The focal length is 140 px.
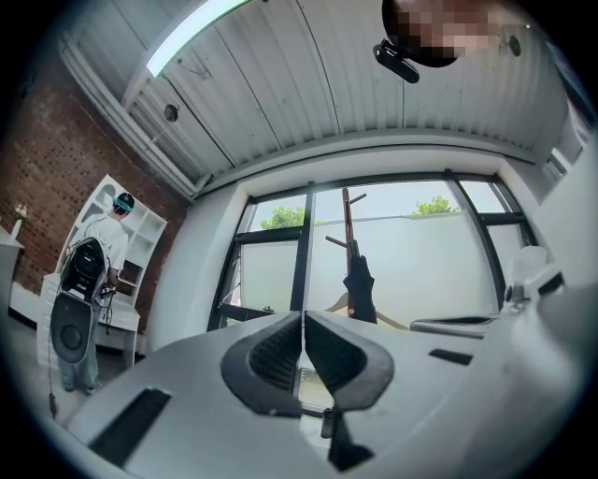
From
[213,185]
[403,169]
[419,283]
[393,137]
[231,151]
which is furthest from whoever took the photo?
[213,185]

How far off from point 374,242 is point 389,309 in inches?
21.95

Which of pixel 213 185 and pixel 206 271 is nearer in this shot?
pixel 206 271

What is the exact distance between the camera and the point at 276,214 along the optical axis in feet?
5.896

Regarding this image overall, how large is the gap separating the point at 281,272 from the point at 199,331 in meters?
1.034

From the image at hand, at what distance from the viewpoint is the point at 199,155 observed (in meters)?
1.626

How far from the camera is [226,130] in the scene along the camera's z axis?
133.8 centimetres

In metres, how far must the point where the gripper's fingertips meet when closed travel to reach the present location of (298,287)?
1.036

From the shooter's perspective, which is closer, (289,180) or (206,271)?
(206,271)

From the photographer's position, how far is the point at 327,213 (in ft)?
4.902

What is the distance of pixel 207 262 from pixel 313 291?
42.52 inches

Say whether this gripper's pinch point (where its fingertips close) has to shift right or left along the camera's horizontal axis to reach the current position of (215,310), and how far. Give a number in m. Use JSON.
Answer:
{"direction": "left", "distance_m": 0.895}

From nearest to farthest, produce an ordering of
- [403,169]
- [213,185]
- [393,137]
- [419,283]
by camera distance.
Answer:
[419,283] → [393,137] → [403,169] → [213,185]

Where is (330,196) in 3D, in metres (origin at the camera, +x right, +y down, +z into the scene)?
(0.351, -0.500, 1.595)

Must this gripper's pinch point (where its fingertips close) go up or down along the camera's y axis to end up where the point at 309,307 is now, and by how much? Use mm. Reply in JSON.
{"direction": "down", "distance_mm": 514}

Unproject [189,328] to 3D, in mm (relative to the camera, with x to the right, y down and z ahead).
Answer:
(-1028, 828, 969)

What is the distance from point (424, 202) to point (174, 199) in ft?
10.953

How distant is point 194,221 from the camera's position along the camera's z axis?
1.735 meters

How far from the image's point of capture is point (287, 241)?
1.484 m

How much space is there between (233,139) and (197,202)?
48.26 inches

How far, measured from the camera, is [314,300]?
44.10 inches

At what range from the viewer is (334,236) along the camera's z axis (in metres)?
1.317

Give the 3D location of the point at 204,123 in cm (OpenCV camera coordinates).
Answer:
(-117.0, -141.7, 121.6)

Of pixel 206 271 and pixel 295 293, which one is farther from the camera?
pixel 206 271

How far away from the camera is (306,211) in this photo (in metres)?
1.416

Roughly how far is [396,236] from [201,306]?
1.940 meters

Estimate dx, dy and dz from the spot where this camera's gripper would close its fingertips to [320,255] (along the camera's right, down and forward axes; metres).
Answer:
(0.173, 0.099, 1.172)
